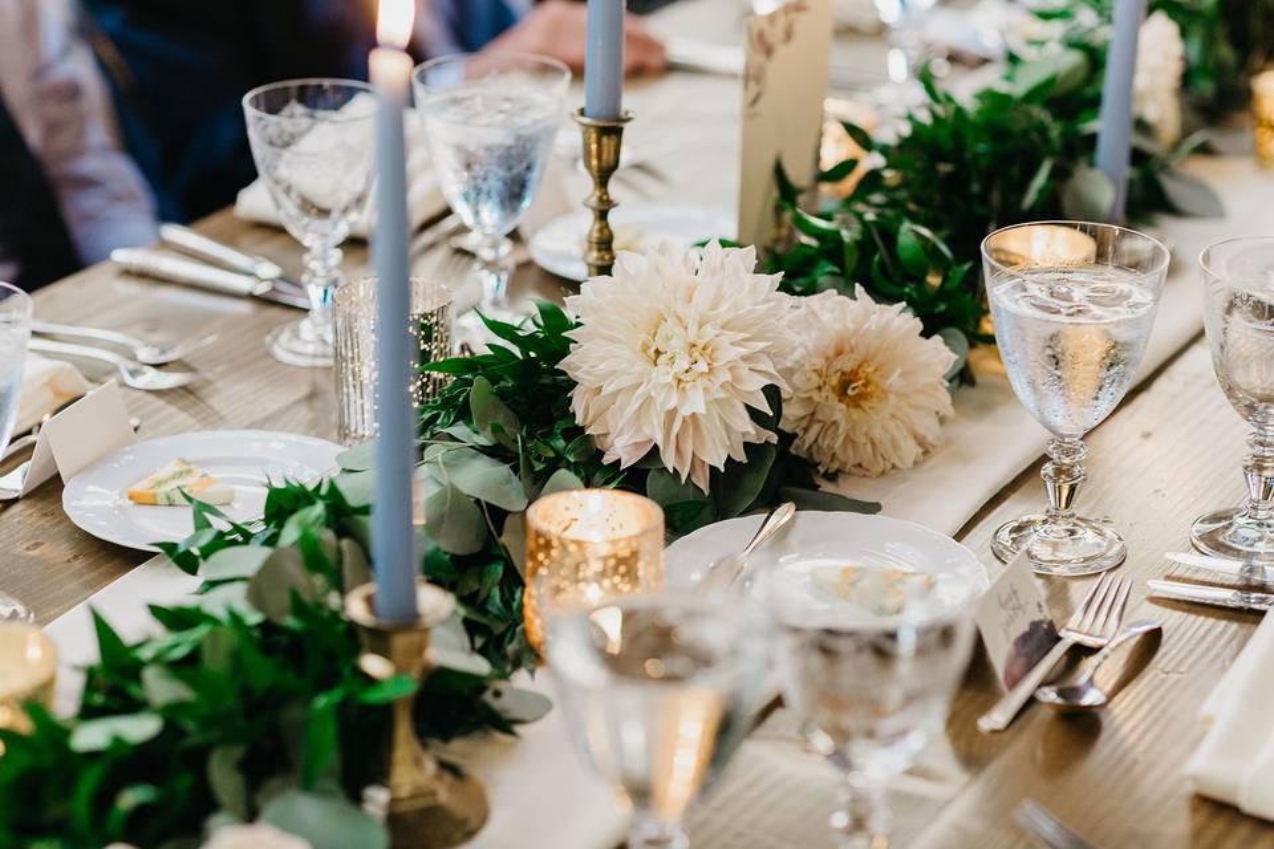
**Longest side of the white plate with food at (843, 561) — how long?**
0.16 metres

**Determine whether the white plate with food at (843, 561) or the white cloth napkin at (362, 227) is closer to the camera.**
the white plate with food

